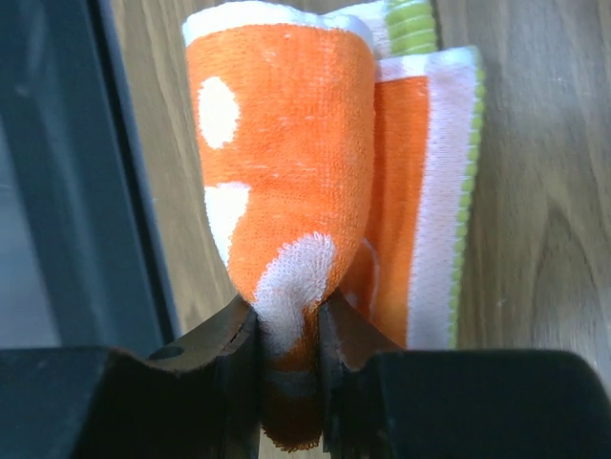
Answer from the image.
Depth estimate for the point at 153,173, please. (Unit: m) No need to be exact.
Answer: 0.20 meters, roughly.
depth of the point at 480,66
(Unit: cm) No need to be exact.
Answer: Roughly 11 centimeters.
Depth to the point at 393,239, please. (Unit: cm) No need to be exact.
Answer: I'd say 12 centimeters.
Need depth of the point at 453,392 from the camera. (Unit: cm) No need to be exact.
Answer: 3 centimeters.
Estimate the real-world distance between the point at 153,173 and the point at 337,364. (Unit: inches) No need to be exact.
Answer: Roughly 7 inches in a straight line.
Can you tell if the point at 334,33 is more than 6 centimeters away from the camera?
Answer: Yes
